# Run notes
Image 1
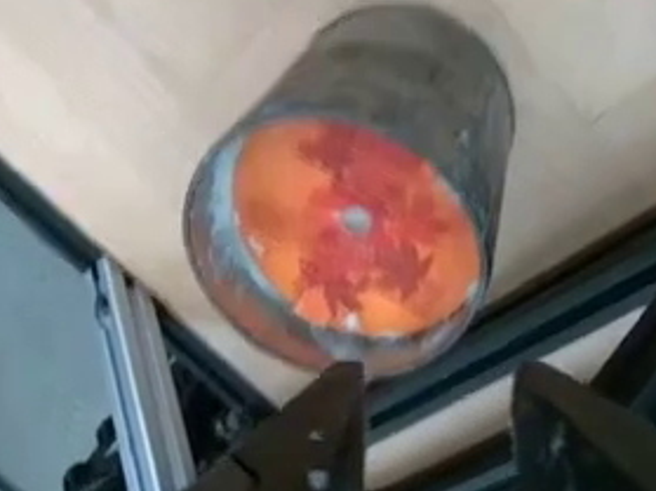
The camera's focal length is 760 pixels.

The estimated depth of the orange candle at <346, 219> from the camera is 180 millimetres.
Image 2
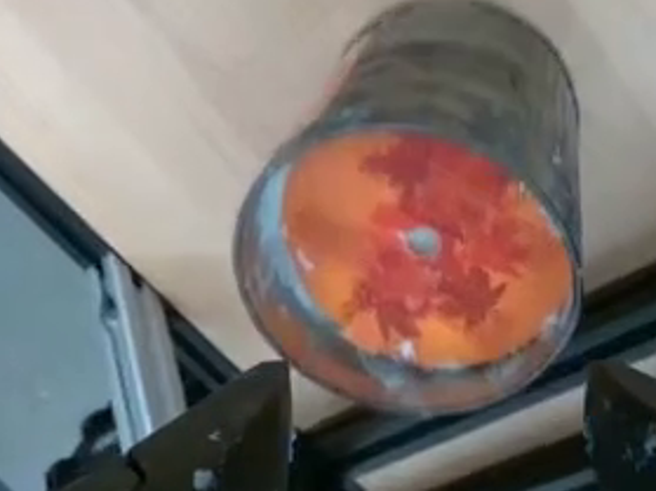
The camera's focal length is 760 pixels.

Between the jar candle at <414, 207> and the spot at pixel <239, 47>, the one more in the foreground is the jar candle at <414, 207>.
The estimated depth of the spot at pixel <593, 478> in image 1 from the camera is 74 millimetres.
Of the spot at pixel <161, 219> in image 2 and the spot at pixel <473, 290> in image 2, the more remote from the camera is the spot at pixel <161, 219> in image 2.
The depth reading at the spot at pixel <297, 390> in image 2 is 319 millimetres.
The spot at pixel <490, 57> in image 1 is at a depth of 230 millimetres.
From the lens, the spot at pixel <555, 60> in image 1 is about 229 millimetres away.
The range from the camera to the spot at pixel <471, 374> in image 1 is 283 millimetres.
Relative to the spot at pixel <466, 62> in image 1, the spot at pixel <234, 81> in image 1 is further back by 50 millimetres.
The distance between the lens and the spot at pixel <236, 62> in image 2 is 242 millimetres.
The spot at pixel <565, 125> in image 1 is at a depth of 239 millimetres.
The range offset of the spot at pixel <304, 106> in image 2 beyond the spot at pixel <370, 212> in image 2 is 84 millimetres.
